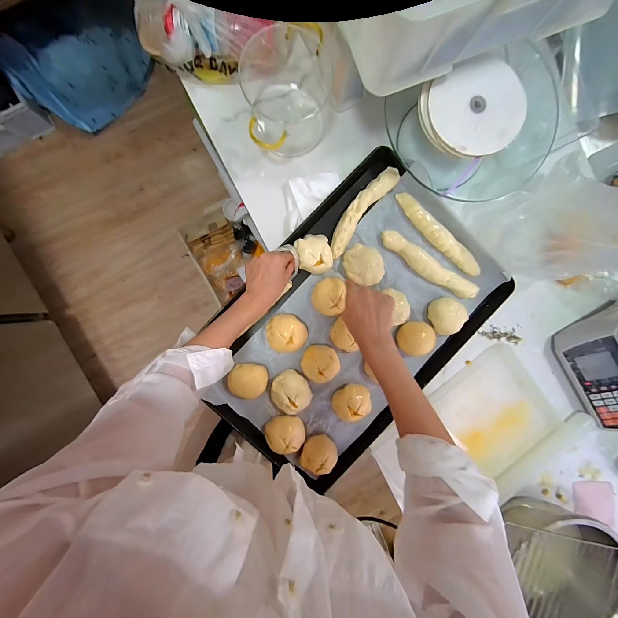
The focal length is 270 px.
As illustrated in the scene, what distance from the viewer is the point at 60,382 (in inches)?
42.59

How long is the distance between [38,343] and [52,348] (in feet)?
0.188

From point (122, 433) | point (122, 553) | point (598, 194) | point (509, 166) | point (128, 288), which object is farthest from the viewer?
point (128, 288)

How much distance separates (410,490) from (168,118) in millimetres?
1685

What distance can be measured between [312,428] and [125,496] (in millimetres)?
395

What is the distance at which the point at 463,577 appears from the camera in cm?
23.1

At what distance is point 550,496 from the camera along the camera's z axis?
1.971 feet

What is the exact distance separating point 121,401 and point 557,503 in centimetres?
89.4

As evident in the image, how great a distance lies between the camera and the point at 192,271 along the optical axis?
1331 millimetres

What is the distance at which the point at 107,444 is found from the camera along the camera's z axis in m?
0.249

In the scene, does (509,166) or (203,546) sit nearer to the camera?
(203,546)

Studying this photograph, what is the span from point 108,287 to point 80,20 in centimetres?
102.1

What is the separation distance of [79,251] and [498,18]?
1.636 meters

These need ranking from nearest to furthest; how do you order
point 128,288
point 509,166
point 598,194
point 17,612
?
point 17,612
point 598,194
point 509,166
point 128,288

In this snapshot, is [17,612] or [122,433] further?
[122,433]

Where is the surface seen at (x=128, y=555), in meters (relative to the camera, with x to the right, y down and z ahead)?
(-0.110, 0.151, 0.164)

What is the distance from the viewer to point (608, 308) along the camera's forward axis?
560 millimetres

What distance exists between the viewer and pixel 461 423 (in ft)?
1.893

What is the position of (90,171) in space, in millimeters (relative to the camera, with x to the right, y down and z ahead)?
(-1062, -670, 1304)

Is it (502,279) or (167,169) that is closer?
(502,279)

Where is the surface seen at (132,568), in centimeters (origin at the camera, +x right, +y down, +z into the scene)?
(-10.4, 15.3, 15.8)

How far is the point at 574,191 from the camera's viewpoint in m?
0.448

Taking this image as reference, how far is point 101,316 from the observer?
4.214 feet
